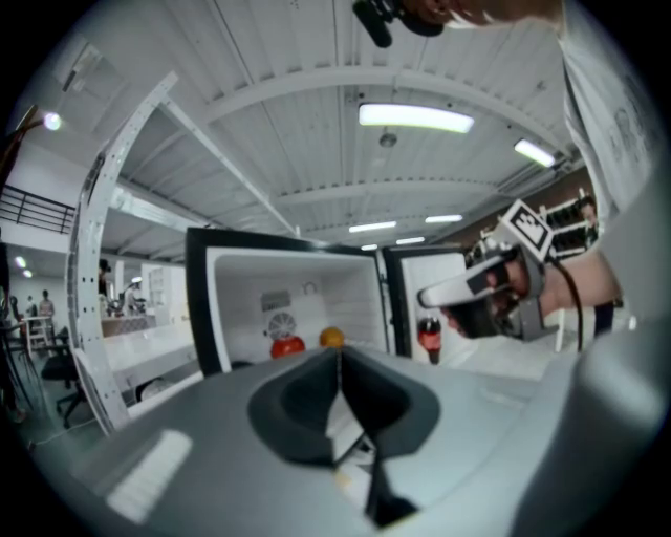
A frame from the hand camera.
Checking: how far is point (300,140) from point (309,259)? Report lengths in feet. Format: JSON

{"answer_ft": 6.6}

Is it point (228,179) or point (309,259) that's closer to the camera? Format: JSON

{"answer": "point (309,259)"}

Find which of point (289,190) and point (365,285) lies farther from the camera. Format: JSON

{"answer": "point (289,190)"}

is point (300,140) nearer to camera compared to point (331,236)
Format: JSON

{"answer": true}

